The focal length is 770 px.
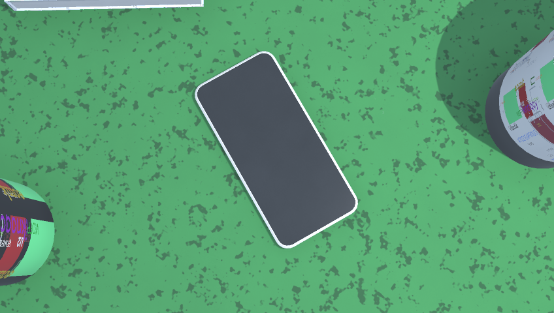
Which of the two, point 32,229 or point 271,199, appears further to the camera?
point 271,199

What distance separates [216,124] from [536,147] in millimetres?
239

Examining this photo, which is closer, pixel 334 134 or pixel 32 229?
pixel 32 229

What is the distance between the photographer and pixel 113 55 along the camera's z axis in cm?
61.8

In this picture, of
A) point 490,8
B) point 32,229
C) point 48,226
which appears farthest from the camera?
point 490,8

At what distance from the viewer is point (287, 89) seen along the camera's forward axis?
60.5 centimetres

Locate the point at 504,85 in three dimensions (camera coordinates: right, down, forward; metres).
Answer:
(0.167, -0.052, 0.564)

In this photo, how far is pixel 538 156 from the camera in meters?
0.560

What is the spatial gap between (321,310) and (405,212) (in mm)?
100

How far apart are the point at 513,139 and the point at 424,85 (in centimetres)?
8.6

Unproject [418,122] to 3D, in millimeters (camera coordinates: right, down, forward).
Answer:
(112, -27, 610)

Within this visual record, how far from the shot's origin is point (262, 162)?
0.598 m

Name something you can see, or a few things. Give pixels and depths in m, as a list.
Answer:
- phone (276, 149): 0.599 m

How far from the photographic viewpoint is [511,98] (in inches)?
21.30

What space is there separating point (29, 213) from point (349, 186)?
23.7 cm

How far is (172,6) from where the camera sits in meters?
0.622

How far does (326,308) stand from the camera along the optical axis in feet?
1.937

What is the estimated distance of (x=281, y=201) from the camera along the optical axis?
0.593 meters
